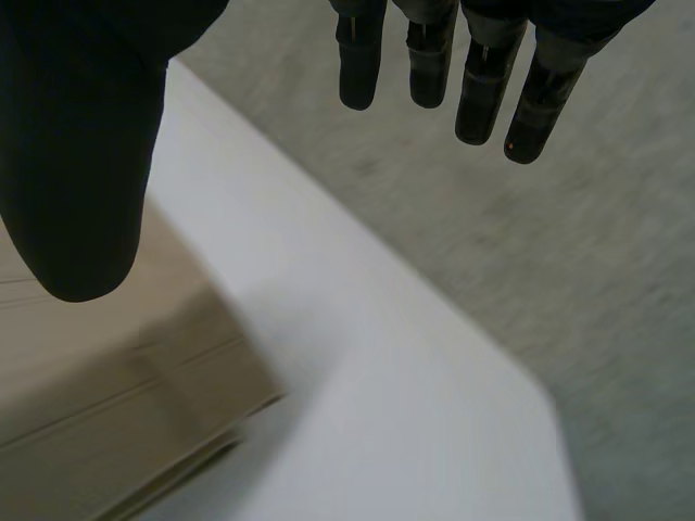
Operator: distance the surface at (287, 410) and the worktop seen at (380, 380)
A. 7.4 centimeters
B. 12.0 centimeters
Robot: B
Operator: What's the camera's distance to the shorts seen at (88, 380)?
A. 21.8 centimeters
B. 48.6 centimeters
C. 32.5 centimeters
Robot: A
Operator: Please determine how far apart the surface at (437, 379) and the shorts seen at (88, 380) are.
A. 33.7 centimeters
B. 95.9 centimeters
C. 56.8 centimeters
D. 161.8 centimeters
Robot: A
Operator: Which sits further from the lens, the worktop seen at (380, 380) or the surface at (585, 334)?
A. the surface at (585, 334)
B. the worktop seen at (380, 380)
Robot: A
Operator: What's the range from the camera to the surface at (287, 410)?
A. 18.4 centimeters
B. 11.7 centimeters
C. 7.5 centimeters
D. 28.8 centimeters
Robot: D
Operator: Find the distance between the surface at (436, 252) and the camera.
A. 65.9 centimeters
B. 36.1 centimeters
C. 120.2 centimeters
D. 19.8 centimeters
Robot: A
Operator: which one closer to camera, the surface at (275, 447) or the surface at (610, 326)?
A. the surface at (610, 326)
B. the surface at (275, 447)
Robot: B
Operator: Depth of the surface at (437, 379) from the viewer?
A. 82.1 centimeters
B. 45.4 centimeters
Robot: B
